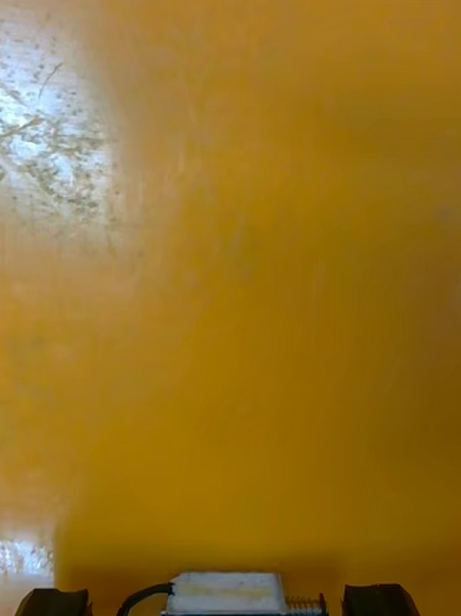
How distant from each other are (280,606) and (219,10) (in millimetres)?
100

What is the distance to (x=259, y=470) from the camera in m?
0.102

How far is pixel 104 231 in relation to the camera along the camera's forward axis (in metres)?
0.092

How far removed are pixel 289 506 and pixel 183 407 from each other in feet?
0.092

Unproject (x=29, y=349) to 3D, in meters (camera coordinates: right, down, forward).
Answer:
(-0.034, 0.007, 0.095)

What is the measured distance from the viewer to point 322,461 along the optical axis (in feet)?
0.336

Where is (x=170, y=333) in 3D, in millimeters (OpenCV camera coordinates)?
(-10, 4, 96)

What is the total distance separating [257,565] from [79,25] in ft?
0.321

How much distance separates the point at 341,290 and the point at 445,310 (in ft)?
0.063

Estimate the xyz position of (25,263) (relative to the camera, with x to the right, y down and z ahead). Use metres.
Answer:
(-0.033, -0.007, 0.092)

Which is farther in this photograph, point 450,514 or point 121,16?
point 450,514

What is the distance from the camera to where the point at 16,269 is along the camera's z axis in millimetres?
92

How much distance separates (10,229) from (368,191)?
0.058 meters

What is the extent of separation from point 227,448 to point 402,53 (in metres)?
0.071

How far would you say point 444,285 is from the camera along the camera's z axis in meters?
0.098

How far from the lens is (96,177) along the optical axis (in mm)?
90

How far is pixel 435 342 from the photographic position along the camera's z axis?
3.92 inches

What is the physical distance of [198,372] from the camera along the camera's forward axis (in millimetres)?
98

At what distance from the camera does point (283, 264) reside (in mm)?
95
